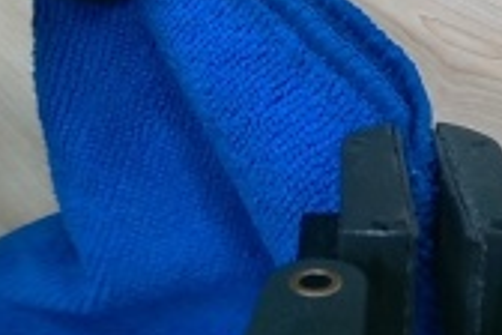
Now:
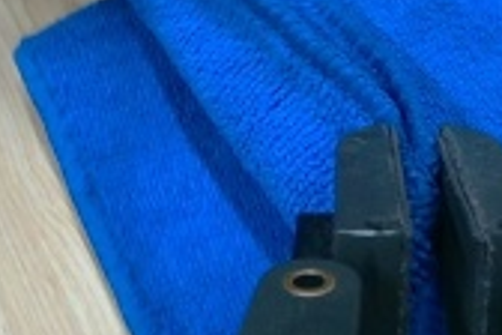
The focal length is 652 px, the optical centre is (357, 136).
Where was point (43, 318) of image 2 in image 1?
out of view
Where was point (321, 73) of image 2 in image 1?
moved
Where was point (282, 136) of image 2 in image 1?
moved
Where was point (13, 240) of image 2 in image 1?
out of view
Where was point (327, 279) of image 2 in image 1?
on the gripper
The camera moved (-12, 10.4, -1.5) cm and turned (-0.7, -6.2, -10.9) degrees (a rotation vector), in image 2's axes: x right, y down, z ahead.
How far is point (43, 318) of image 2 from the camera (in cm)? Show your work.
Same point in image 1: out of view, so can't triangulate
Depth ≈ 14.8 cm
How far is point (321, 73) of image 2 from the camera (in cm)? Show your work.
Same point in image 1: it moved, so can't triangulate
Depth ≈ 11.4 cm
